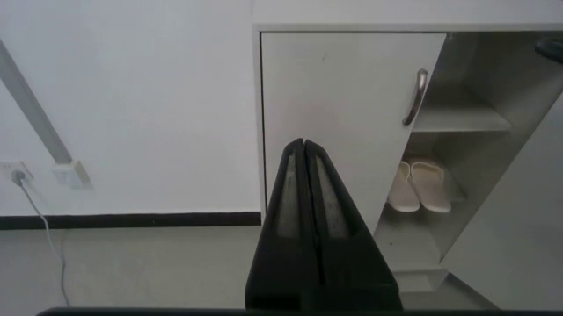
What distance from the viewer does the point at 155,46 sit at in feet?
2.001

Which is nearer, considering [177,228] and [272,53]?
[272,53]

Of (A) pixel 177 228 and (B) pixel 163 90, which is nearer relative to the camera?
(B) pixel 163 90

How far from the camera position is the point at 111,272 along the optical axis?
0.869 m

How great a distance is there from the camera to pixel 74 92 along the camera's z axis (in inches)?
26.24

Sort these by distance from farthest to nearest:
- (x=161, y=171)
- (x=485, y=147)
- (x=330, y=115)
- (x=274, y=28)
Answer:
(x=161, y=171) → (x=485, y=147) → (x=330, y=115) → (x=274, y=28)

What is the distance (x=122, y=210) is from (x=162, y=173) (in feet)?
0.735

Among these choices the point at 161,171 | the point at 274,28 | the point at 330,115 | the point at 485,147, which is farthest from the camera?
the point at 161,171

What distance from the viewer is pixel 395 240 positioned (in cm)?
82.1

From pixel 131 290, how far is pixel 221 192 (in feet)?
1.241

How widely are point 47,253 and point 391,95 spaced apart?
109.5 centimetres

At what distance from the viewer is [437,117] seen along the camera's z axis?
560 millimetres

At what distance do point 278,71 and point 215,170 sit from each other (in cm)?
52.0

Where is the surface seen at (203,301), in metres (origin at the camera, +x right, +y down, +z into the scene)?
(-0.216, 0.394, 0.812)

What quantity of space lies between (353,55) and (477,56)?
445 millimetres

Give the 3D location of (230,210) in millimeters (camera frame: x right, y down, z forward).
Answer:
(-164, 157, 943)

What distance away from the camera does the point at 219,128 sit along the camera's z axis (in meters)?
0.742

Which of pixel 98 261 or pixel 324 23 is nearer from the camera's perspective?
pixel 324 23

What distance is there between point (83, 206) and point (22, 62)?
0.458 m

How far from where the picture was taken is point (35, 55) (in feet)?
2.008

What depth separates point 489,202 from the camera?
1.911 feet

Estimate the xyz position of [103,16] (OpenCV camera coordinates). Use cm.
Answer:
(-35.1, -29.0, 57.0)

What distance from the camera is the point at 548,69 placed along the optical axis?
1.522 feet
